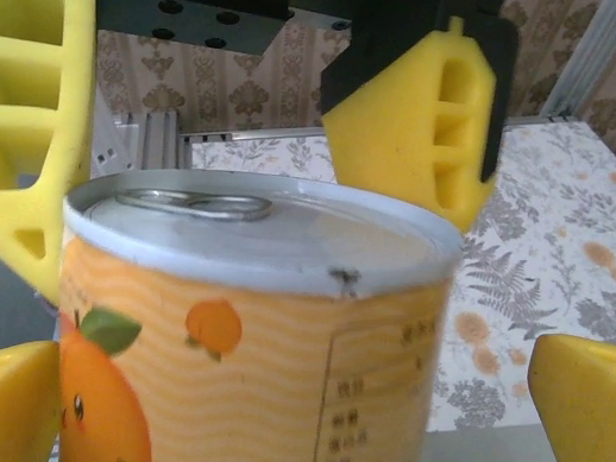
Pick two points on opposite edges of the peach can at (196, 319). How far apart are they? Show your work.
Real span: about 6.0 cm
Edges: (61, 319), (442, 319)
Span in the image = 442 - 61 = 381 px
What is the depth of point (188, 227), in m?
0.073
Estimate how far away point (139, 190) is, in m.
0.093
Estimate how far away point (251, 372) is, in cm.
6.0
